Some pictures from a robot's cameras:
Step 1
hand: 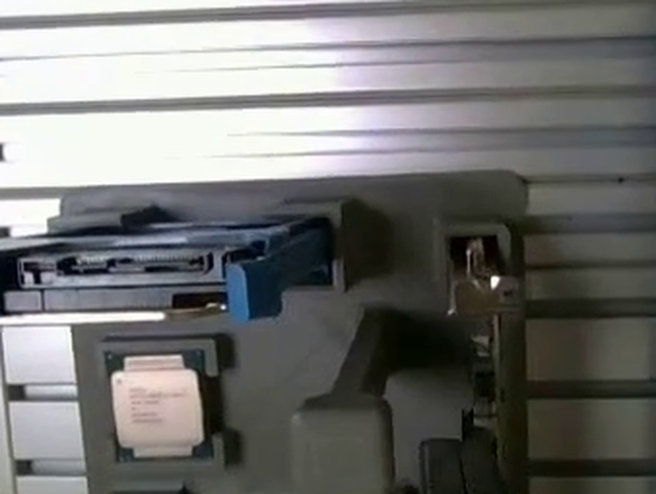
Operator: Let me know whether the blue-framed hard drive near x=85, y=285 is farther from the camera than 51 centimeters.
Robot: No.
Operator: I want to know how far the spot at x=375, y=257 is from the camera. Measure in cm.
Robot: 35.4
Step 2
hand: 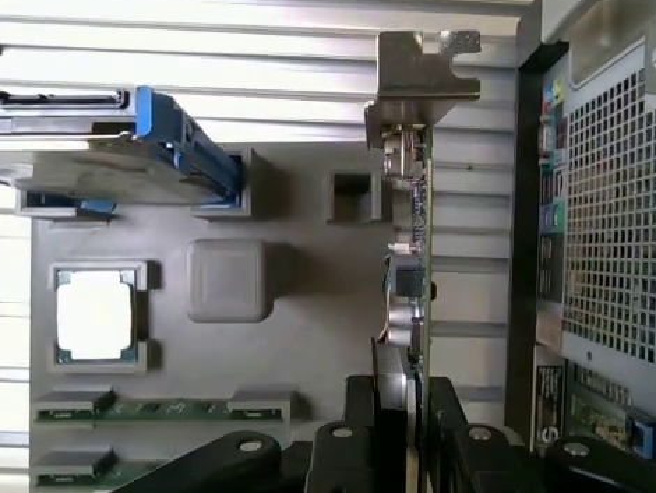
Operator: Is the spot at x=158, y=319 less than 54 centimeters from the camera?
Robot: Yes.
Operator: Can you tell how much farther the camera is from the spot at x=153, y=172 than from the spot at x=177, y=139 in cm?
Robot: 3.5
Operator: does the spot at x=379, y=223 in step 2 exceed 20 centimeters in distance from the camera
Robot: Yes.
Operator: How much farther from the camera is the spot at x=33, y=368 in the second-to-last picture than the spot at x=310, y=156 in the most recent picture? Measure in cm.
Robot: 6.4
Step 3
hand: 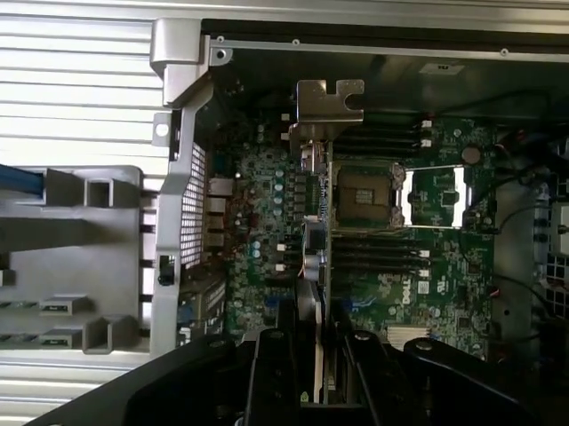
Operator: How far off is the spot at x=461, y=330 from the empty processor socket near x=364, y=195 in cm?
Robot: 17.6
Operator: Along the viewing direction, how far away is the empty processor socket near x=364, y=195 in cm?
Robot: 37.2
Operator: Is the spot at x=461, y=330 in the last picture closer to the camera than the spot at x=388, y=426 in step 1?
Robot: No.
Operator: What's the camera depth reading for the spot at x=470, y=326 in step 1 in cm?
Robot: 35.1
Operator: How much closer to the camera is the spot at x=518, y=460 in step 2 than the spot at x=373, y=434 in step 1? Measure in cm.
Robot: 12.2
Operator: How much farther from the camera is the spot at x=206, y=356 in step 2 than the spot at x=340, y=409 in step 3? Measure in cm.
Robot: 25.6
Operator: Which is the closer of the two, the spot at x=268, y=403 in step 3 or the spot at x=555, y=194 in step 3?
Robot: spot at x=268, y=403 in step 3
